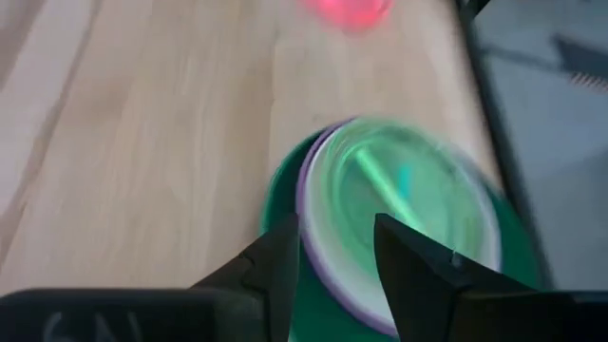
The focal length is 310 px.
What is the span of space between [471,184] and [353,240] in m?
0.14

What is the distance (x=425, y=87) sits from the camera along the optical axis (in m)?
0.41

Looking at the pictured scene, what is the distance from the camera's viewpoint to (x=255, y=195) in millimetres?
283

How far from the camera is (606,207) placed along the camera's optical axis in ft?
5.77

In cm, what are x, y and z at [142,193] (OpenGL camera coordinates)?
(-13.6, -1.7, -25.5)

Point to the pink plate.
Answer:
(347, 11)

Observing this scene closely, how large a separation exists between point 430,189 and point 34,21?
1.343 feet

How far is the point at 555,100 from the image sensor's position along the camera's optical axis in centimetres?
203.8

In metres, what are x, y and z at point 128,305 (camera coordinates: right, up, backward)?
(-0.020, -0.015, -0.034)

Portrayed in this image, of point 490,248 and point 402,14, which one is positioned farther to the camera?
point 402,14

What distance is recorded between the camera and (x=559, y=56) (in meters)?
2.27

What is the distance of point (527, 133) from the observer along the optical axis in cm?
182.1

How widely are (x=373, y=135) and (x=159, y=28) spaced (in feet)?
0.83

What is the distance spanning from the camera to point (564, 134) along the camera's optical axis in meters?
1.92

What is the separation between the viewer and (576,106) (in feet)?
6.82

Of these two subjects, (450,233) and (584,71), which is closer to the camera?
(450,233)

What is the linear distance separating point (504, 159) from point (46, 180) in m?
0.49

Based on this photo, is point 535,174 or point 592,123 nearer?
point 535,174
